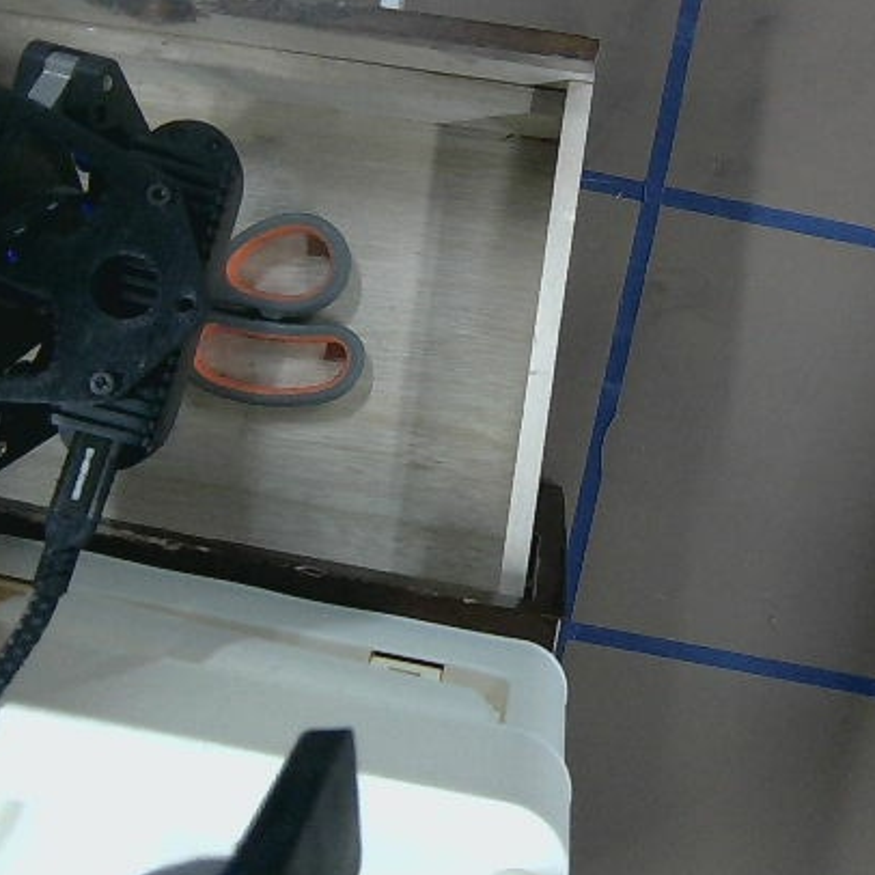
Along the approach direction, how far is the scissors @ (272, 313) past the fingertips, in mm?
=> Close to 252 millimetres.
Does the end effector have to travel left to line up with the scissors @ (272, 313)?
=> yes
